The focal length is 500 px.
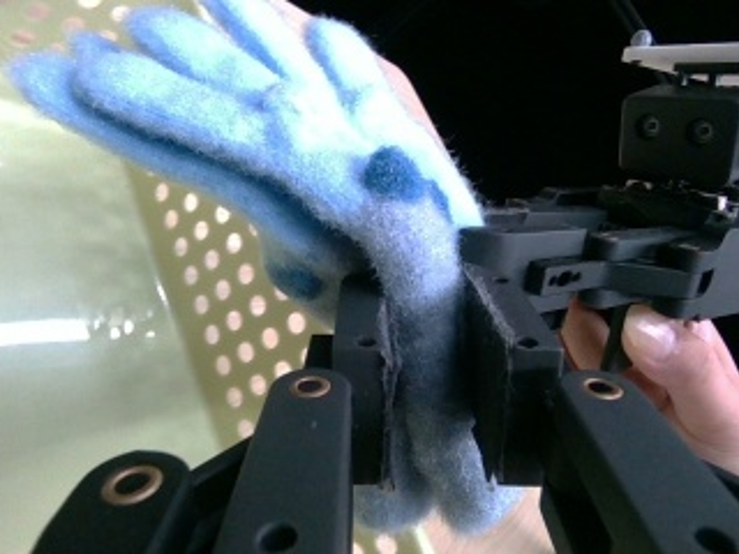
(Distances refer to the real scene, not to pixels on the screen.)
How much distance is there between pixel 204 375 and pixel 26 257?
0.283ft

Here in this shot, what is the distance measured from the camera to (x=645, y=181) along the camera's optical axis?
0.684 ft

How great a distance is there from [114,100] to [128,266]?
16.7cm

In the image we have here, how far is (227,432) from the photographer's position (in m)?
0.224

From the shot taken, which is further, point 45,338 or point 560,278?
point 45,338

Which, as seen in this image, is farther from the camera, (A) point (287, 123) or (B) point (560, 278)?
(B) point (560, 278)

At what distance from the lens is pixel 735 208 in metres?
0.172

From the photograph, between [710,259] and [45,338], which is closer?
[710,259]

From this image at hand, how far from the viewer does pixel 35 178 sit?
0.727 ft

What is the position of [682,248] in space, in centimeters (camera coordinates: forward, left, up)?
(14.2, -9.1, 0.8)

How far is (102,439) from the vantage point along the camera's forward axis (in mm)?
195

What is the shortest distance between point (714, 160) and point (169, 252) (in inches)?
9.07

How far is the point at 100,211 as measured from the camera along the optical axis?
23.9cm

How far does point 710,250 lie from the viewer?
14.1 cm

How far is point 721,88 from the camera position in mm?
181

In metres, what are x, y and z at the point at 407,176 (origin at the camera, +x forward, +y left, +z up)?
(0.084, -0.006, 0.017)

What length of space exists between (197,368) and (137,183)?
0.099 m

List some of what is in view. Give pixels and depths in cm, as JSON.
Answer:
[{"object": "plush", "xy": [273, 128], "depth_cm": 8.7}]
